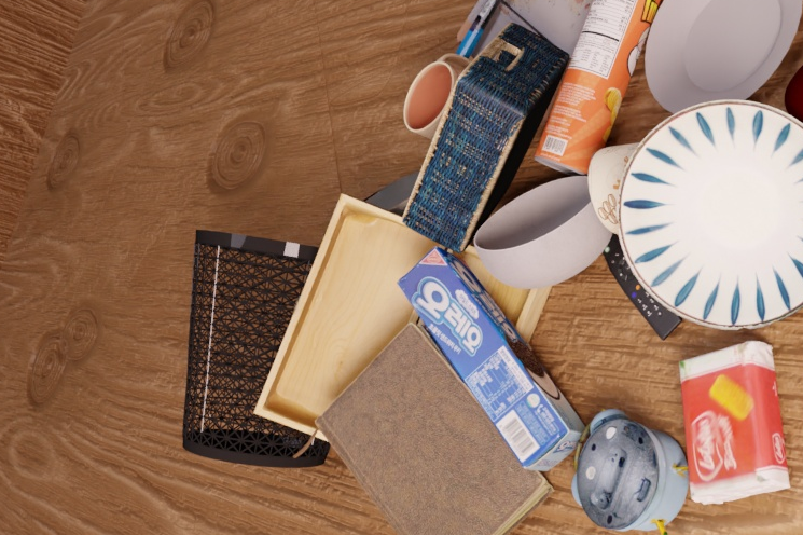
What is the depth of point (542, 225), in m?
0.90
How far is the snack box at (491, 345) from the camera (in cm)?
91.8
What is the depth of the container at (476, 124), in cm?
96.6
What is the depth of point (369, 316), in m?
0.98
